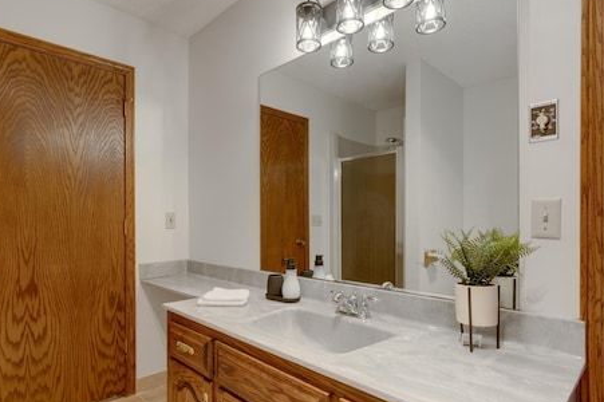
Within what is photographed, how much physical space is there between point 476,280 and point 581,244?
0.95 feet

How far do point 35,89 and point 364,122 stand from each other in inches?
71.2

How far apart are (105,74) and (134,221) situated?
37.0 inches

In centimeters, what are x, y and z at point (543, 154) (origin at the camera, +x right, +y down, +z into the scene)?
(72, -14, 116)

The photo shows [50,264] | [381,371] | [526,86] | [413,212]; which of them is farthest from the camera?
[50,264]

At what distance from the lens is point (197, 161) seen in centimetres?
255

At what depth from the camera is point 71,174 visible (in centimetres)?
208

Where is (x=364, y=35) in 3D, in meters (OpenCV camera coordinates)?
(0.27, -0.72, 1.66)

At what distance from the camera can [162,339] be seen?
2.45 meters

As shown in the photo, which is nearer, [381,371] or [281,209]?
[381,371]

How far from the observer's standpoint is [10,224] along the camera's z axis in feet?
6.06

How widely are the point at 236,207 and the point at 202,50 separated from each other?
1161mm

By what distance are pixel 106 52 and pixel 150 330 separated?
183 centimetres

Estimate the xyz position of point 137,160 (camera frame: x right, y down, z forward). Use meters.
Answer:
(-1.10, -0.27, 2.36)

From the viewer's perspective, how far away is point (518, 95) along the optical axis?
121 cm

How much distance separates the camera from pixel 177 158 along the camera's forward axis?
258 cm

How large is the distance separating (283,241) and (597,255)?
1.32 metres

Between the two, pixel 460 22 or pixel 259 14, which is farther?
pixel 259 14

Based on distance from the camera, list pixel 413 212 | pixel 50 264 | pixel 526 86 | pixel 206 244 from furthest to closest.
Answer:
pixel 206 244, pixel 50 264, pixel 413 212, pixel 526 86

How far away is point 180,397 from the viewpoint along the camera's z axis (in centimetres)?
147

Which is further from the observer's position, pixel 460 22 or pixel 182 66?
pixel 182 66

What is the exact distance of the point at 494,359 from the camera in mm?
1012

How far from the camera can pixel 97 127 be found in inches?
86.3
